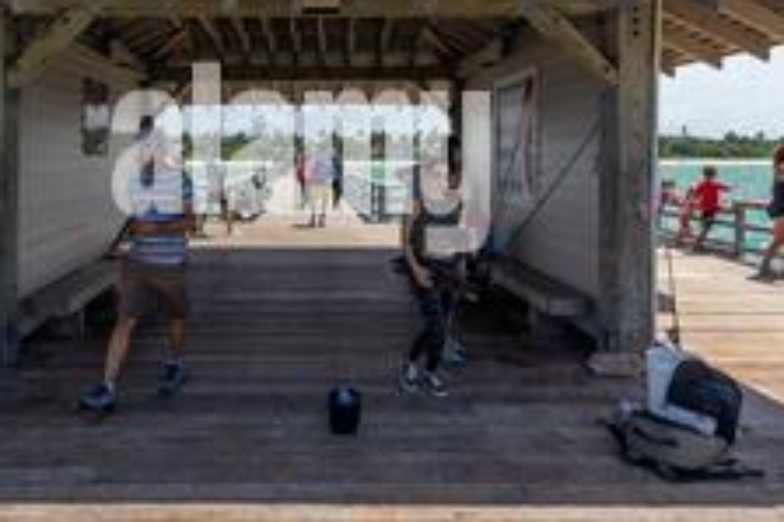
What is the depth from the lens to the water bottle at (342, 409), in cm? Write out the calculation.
Edges: (345, 383), (346, 435)
Real span across the line of sight ≈ 29.2 cm
Span in the image = √((346 − 345)² + (435 − 383)²) = 52 px
Focal length ≈ 800 px
Distance from the camera = focal length × real span / span in the image = 800 × 29.2 / 52 = 449.2 cm
